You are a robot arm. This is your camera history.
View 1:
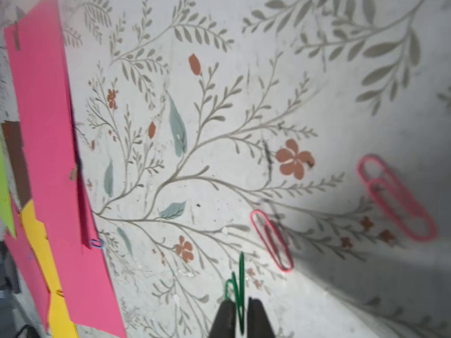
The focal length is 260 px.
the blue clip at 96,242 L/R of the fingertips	Left
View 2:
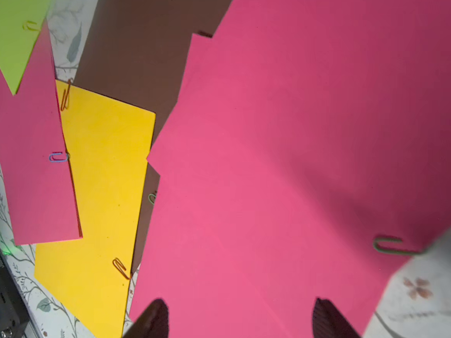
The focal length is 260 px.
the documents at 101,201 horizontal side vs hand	Left
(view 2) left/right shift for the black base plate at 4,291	29 cm to the left
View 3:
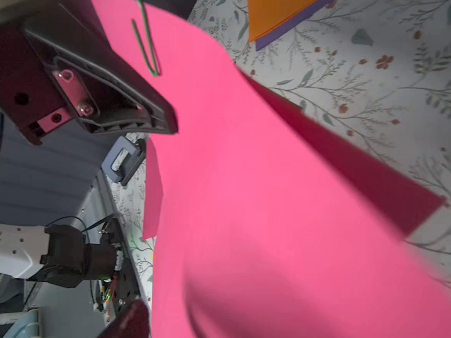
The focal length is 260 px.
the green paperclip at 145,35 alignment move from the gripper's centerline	4 cm to the left and 9 cm up
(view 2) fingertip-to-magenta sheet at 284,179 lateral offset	2 cm to the right
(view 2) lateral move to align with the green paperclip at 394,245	7 cm to the right
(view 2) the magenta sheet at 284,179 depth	14 cm
